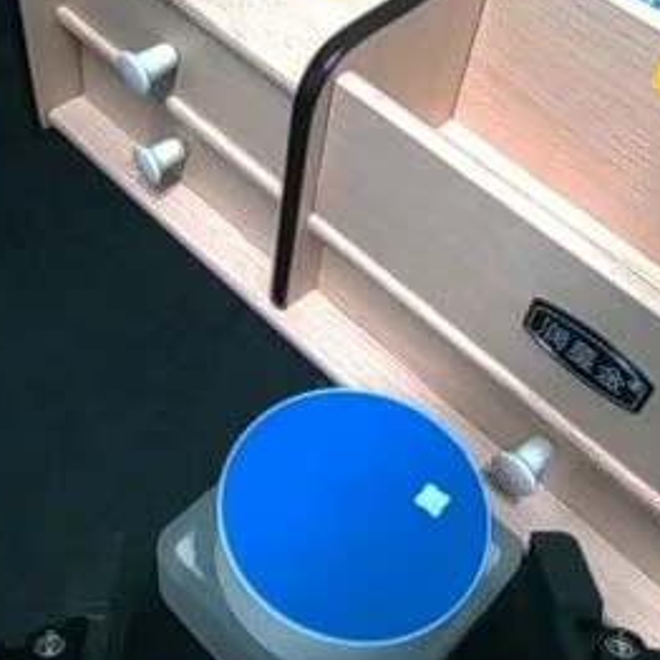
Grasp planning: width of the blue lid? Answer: about 5.2 cm
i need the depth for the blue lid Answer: about 19.3 cm
